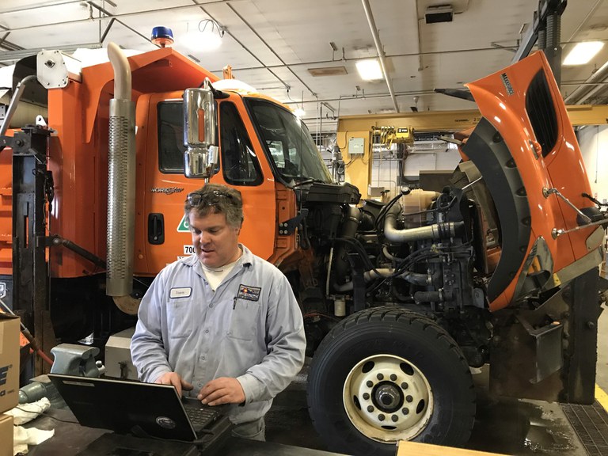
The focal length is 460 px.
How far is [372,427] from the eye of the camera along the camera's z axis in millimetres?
3191

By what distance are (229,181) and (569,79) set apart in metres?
9.98

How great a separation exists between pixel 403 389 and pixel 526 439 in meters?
1.38

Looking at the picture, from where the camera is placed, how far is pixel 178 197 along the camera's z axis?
3570mm

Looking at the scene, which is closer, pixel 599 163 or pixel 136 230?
pixel 136 230

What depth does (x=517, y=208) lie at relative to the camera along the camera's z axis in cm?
284

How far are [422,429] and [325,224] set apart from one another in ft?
5.41

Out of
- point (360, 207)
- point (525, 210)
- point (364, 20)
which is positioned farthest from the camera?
point (364, 20)

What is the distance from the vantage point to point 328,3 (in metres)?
6.86

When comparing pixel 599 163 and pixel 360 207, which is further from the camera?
pixel 599 163

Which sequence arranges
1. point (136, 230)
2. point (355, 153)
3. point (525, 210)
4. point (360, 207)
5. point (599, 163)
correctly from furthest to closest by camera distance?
point (599, 163) → point (355, 153) → point (360, 207) → point (136, 230) → point (525, 210)

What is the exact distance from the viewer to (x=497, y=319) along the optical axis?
3314 mm

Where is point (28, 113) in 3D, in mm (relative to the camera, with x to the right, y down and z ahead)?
(-2429, -1010, 4102)

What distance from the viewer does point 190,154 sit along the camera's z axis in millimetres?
2488

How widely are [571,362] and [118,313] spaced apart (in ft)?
11.9

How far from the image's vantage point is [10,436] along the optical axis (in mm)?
1371

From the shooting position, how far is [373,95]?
11.8 m

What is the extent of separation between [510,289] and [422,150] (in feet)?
54.7

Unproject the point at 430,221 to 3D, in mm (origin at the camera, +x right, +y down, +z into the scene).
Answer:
(987, -53, 3633)

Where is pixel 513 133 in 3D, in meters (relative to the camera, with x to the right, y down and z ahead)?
(1.29, -0.58, 2.85)

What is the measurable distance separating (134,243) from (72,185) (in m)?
0.61

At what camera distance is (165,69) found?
3.66 m

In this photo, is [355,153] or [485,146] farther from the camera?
[355,153]
